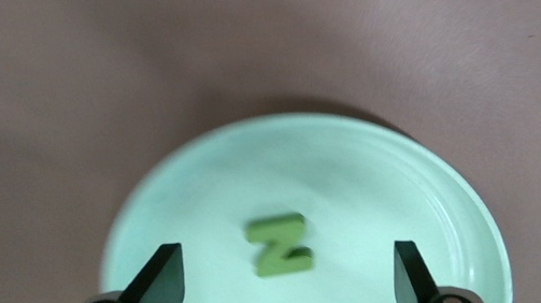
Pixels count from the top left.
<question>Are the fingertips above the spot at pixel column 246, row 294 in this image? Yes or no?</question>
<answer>Yes.</answer>
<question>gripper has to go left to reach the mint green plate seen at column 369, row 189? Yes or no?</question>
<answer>no</answer>
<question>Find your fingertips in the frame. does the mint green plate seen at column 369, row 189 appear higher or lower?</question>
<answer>In the frame, the mint green plate seen at column 369, row 189 appears higher than the fingertips.</answer>
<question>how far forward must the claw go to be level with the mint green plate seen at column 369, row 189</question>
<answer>Estimated 4.4 cm.</answer>
